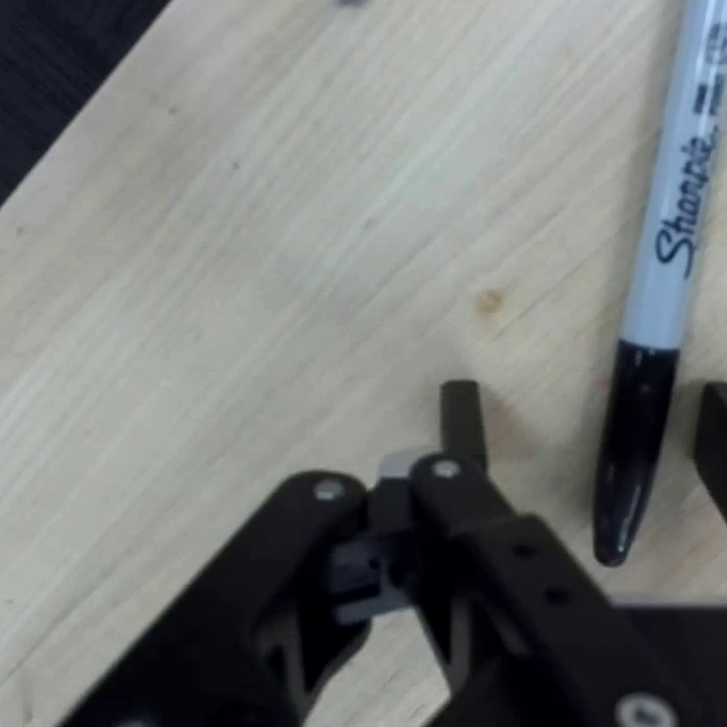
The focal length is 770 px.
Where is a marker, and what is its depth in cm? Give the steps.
Location: (639, 369)
Edge pixels: (635, 261), (691, 272)
Size in pixels = sqrt((691 - 635)**2 + (272 - 261)**2) = 57 px
Real size ~ 1.1 cm
Distance = focal length * real size / size in pixels = 770 * 1.1 / 57 = 14.9 cm
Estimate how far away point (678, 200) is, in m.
0.149
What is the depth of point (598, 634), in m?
0.080
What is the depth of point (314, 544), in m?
0.105
